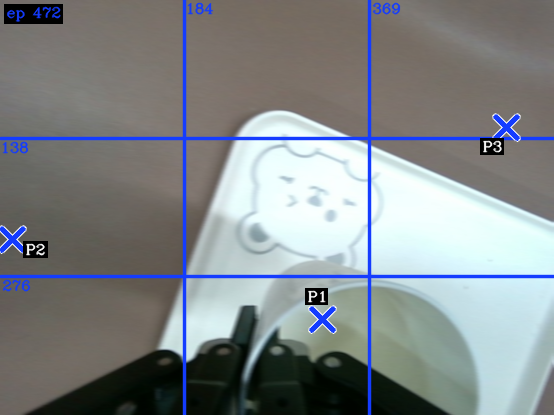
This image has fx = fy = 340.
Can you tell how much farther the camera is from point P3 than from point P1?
8.1 centimetres
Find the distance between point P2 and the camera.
22.8 centimetres
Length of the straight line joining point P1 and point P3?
22.1 centimetres
